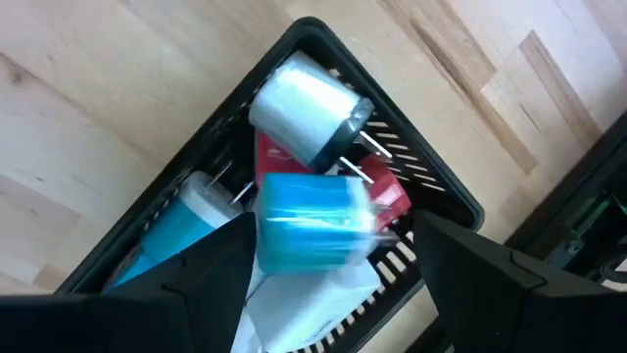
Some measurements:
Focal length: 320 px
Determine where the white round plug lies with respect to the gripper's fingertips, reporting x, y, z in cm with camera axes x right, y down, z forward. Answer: (-1.2, -4.0, -0.7)
